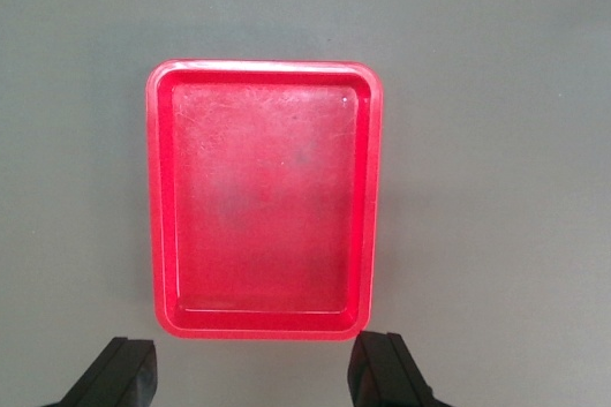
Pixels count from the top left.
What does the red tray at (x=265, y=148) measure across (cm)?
26

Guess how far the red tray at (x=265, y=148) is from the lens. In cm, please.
53

